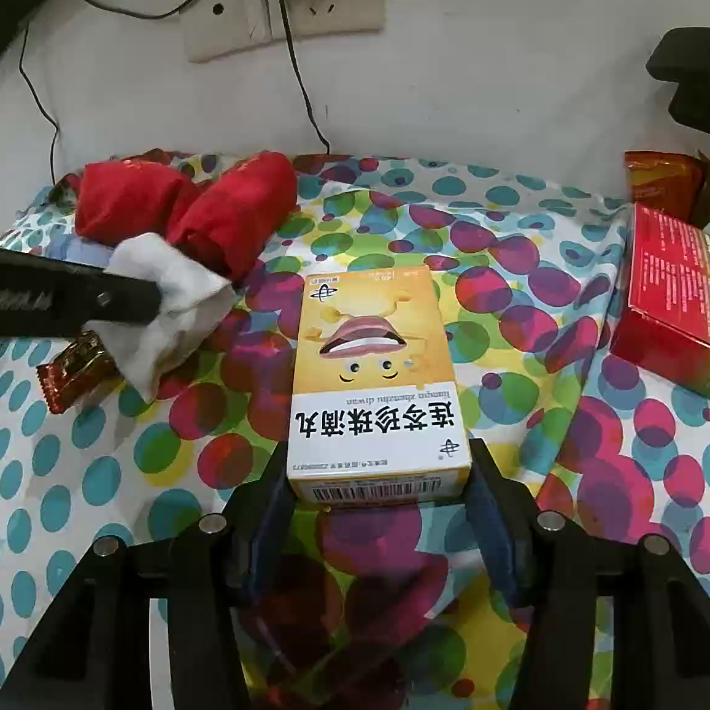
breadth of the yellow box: 4.9 centimetres
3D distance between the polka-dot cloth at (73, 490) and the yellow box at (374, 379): 14.8 centimetres
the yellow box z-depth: 11.3 centimetres
